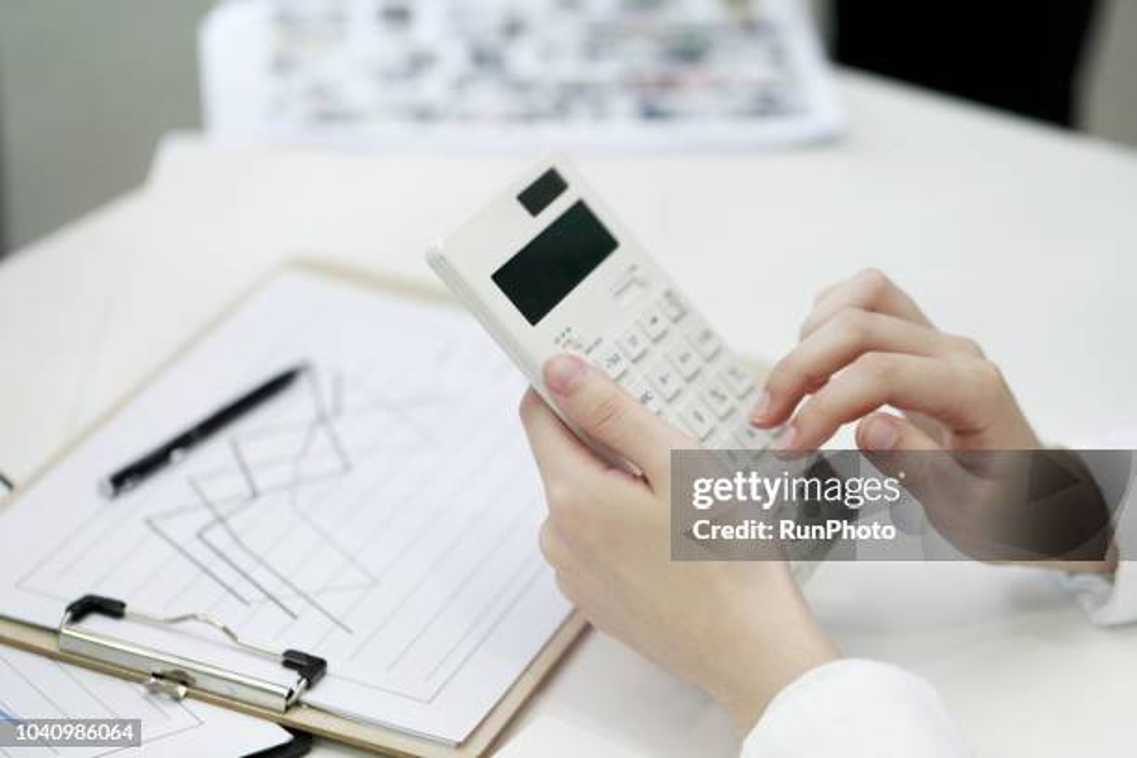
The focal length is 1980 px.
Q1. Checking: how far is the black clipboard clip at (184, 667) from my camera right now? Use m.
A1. 0.775 m

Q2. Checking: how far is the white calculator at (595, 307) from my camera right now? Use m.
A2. 0.809 m

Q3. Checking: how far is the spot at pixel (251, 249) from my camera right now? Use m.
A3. 1.071 m

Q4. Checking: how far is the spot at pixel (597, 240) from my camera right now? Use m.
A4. 0.829 m

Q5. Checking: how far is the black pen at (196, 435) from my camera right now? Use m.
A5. 0.891 m

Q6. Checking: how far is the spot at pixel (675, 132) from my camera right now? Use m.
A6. 1.163 m

